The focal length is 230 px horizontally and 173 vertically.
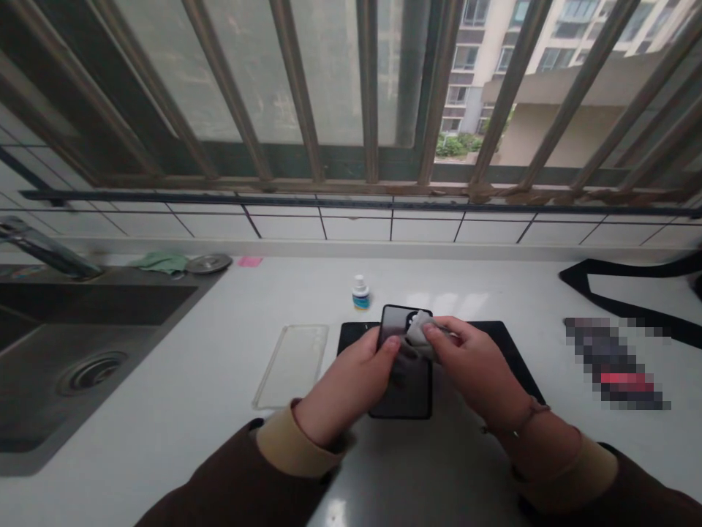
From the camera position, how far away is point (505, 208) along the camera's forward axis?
0.430 metres

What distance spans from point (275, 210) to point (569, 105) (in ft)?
1.794

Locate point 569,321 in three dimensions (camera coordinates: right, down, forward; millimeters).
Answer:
(393, 139, 360)

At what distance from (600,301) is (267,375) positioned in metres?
0.617

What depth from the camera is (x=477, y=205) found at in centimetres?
43.3

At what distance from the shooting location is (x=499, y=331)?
362mm

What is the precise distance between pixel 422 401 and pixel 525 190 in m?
0.494

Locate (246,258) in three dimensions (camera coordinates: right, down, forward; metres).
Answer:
(-0.235, -0.016, 0.599)

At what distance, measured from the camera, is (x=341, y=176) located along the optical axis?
0.549 m

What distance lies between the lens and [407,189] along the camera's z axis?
435 millimetres

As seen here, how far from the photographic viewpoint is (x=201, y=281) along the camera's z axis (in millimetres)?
549

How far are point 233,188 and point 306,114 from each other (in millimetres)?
222

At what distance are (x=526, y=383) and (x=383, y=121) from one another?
2.233 feet

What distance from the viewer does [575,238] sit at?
1.579ft

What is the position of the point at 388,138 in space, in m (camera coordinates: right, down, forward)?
(0.086, -0.365, 0.509)

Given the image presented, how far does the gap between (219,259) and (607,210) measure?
2.755 feet

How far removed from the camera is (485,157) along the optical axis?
0.376 meters

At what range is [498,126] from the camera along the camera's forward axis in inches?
13.32
